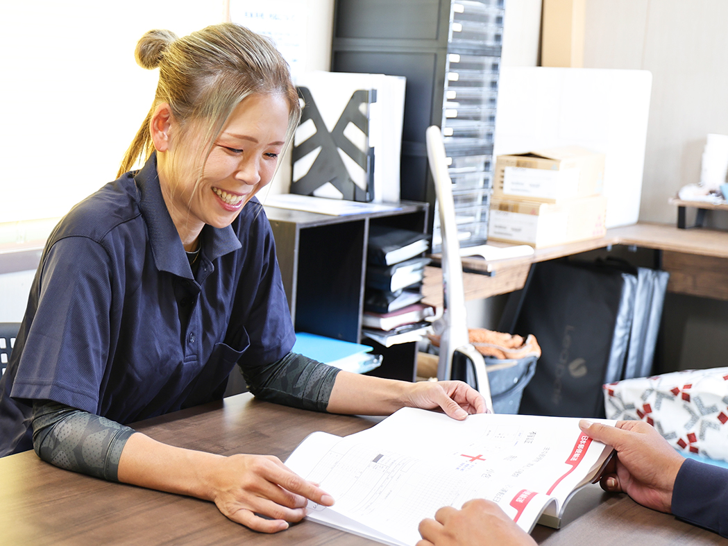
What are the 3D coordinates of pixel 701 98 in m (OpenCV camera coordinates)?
(1.51, -0.78, 3.44)

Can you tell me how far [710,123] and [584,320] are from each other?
1.11m

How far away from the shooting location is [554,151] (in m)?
2.88

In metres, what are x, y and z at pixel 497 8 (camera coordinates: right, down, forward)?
(0.43, -0.86, 2.51)

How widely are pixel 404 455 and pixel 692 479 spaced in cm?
38

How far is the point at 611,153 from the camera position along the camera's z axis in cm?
318

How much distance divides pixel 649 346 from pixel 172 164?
2562mm

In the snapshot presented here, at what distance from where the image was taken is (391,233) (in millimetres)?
2351

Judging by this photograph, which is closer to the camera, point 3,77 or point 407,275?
point 3,77

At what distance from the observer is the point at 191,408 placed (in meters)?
1.28

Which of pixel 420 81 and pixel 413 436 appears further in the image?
pixel 420 81

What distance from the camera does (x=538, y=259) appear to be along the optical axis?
2.59m

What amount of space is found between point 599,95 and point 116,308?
256 centimetres

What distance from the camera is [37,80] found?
172cm

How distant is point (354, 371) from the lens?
6.73 feet

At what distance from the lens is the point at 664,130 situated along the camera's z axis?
11.7ft

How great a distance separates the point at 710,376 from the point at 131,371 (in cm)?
157

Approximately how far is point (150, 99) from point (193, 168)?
34.1 inches

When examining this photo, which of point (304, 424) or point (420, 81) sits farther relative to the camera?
point (420, 81)

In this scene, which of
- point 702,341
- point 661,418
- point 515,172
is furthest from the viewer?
point 702,341

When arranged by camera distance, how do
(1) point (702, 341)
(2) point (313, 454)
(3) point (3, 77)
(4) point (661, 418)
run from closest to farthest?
(2) point (313, 454)
(3) point (3, 77)
(4) point (661, 418)
(1) point (702, 341)

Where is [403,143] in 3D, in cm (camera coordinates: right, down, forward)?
(13, -42, 248)

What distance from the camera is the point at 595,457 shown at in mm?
1059
